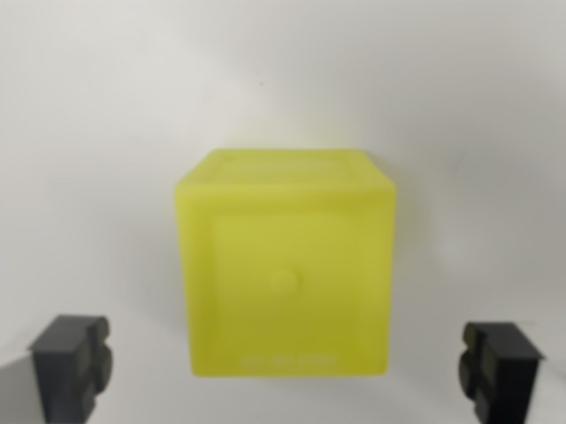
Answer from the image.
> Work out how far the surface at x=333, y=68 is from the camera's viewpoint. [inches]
6.1 inches, roughly.
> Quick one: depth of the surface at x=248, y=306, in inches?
4.8 inches, roughly.
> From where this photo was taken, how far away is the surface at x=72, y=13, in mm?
Looks like 150 millimetres.
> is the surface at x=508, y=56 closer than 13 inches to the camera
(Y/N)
Y
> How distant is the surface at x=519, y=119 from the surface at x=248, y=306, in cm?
Close to 11.4 centimetres.
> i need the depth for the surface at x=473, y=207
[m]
Estimated at 0.166 metres.
